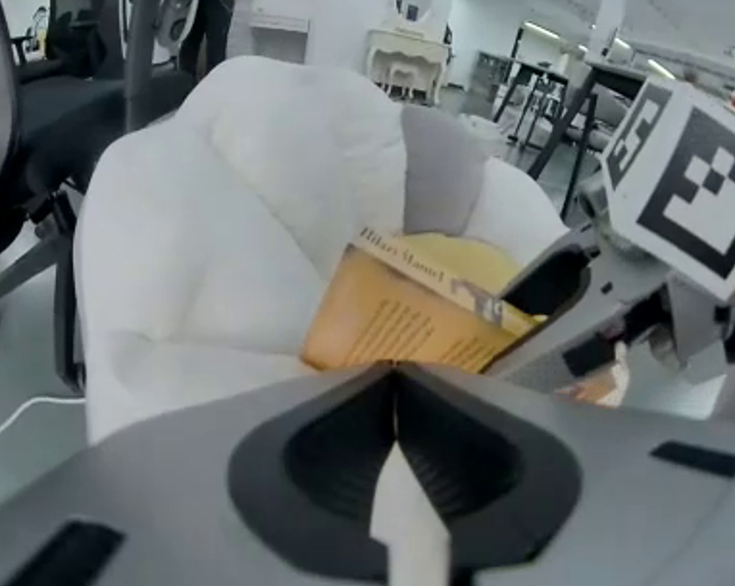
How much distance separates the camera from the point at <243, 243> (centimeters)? The depth is 29.1 centimeters.
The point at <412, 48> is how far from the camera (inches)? Approximately 97.6 inches.
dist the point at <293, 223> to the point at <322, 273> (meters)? It's about 0.097 meters.
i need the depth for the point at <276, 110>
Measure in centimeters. It's roughly 35.6 centimeters from the lens.
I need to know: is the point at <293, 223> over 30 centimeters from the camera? yes
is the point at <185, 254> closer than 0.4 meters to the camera yes
